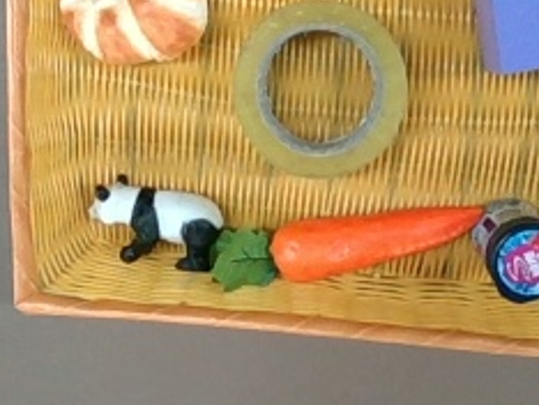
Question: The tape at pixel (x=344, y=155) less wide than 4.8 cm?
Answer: no

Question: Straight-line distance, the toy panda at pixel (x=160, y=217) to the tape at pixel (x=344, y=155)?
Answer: 13.1 cm

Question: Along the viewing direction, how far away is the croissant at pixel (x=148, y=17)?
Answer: 56.1 cm

